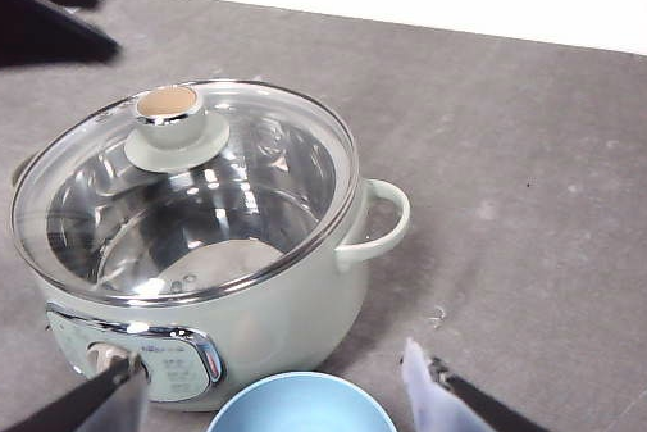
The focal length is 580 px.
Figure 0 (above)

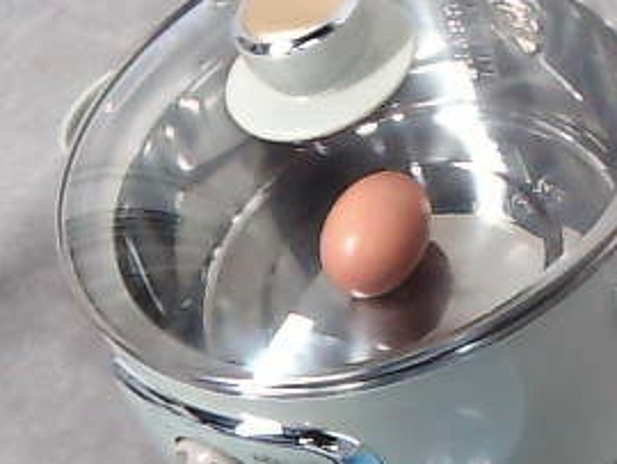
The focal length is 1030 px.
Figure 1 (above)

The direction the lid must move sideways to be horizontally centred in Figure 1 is left.
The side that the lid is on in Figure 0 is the left.
